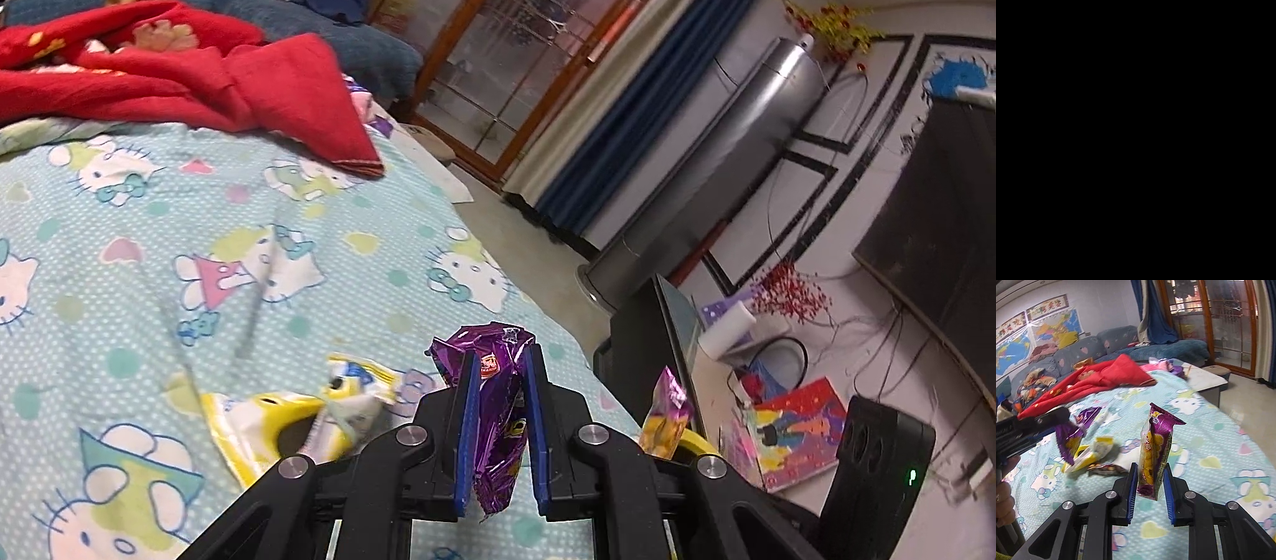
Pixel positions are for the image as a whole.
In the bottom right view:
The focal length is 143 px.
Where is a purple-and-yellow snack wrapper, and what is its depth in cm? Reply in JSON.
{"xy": [1155, 451], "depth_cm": 10.8}
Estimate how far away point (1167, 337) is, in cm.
199.4
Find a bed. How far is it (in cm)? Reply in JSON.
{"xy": [1209, 456], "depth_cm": 21.3}
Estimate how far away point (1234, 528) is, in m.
0.048
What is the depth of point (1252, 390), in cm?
136.7
